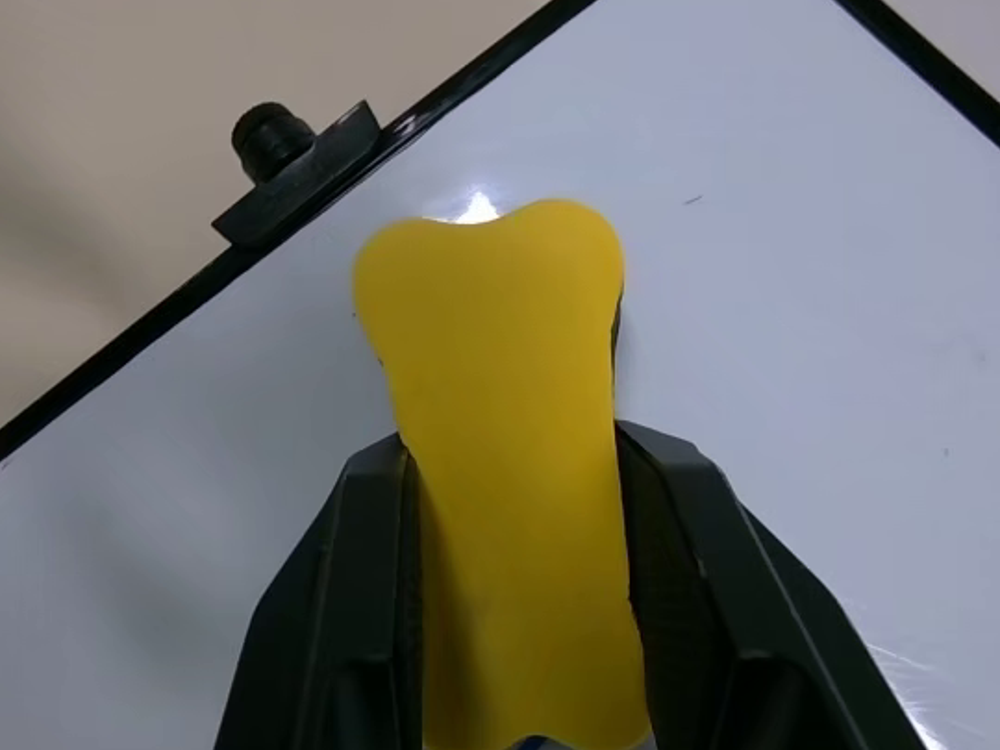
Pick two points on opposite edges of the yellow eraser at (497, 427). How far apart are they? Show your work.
Real size ~ 6.8 cm
Edge pixels: (485, 221), (518, 746)
Apparent size = sqrt((518 - 485)**2 + (746 - 221)**2) = 526 px
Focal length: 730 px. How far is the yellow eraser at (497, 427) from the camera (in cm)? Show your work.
Depth = focal length * real size / apparent size = 730 * 6.8 / 526 = 9.4 cm
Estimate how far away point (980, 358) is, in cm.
10.3
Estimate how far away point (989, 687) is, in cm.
9.2
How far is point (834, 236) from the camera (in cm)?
11.0
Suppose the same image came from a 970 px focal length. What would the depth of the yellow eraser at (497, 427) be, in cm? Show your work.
Depth = focal length * real size / apparent size = 970 * 6.8 / 526 = 12.5 cm
